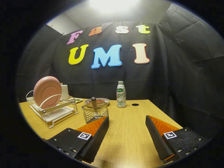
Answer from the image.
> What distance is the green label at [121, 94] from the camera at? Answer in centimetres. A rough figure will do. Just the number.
49
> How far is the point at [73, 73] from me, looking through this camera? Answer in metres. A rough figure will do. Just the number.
0.84
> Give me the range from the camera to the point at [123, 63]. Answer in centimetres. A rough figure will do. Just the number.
73
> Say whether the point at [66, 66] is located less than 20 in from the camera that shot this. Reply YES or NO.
NO.
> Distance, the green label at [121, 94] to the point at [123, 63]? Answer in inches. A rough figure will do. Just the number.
16
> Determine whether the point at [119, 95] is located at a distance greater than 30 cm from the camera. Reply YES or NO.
YES.
